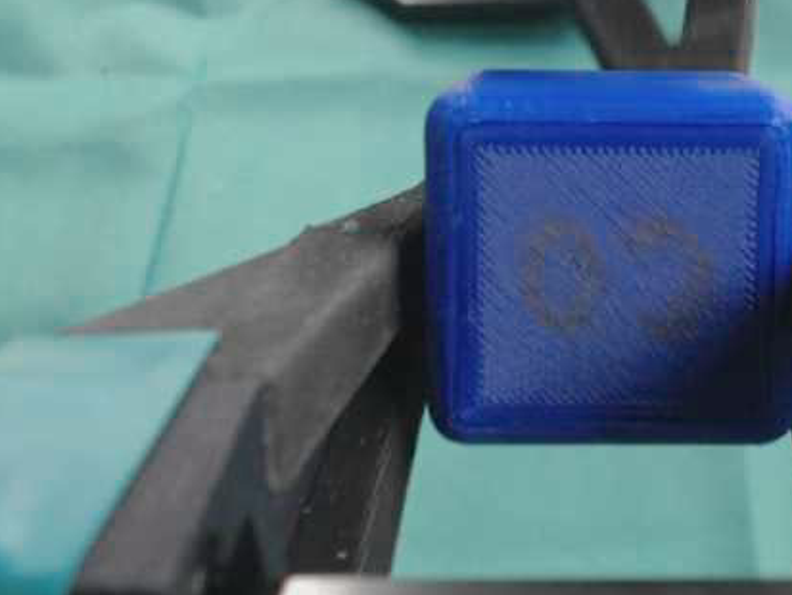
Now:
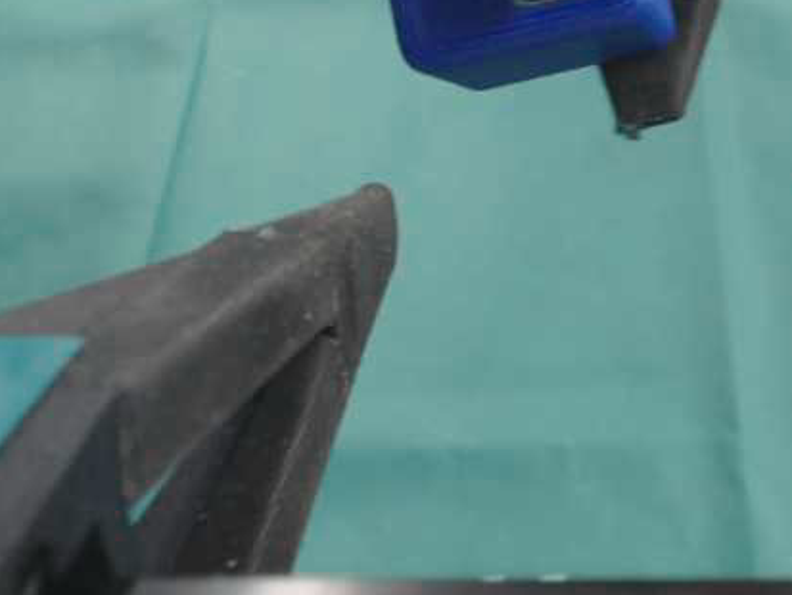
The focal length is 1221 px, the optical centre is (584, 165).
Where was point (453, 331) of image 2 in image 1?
[445, 480]
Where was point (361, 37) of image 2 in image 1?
[349, 144]
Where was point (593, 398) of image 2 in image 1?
[598, 558]
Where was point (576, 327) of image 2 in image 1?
[579, 474]
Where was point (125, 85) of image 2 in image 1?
[96, 200]
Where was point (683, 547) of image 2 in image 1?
out of view
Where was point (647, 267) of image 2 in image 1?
hidden
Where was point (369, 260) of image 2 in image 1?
on the gripper
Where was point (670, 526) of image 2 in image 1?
out of view
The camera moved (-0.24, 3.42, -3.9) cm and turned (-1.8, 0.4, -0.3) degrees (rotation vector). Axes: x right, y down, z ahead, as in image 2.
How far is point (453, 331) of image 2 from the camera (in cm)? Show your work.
Same point in image 1: (445, 480)
Lens distortion: small
Without the rotation = (445, 480) rotated by (1.8, -0.4, 0.3) degrees = (436, 439)
Parallax in y = 439 - 331 = 108 px
Pixels from centre = 439 - 165 = 274 px
Depth = (focal length × move down - pixels from centre × move ahead) / parallax = (1221 × 3.42 - 274 × (-3.9)) / 108 = (4175.82 - (-1068.6)) / 108 = 5244.42 / 108 = 48.6 cm
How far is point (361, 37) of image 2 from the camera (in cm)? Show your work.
Same point in image 1: (349, 144)
Lens distortion: small
Without the rotation = (349, 144) rotated by (1.8, -0.4, 0.3) degrees = (340, 104)
Parallax in y = 104 - 37 = 67 px
Pixels from centre = 104 - 165 = -61 px
Depth = (focal length × move down - pixels from centre × move ahead) / parallax = (1221 × 3.42 - (-61) × (-3.9)) / 67 = (4175.82 - 237.9) / 67 = 3937.92 / 67 = 58.8 cm
